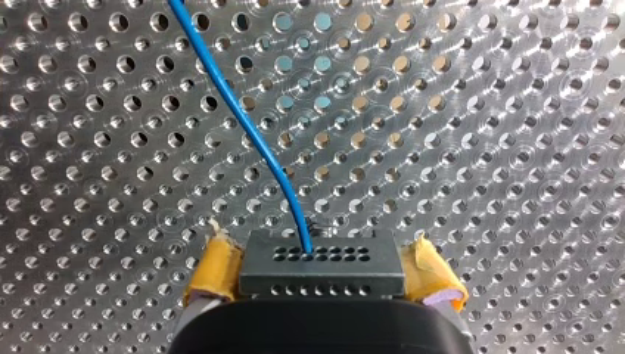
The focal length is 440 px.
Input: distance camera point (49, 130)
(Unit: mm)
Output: 243
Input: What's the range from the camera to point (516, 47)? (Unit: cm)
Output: 22.4
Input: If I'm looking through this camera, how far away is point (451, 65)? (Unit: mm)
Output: 227
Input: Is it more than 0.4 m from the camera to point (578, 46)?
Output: no
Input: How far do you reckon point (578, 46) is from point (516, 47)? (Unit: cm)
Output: 3.1
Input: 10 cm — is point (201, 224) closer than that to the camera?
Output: no
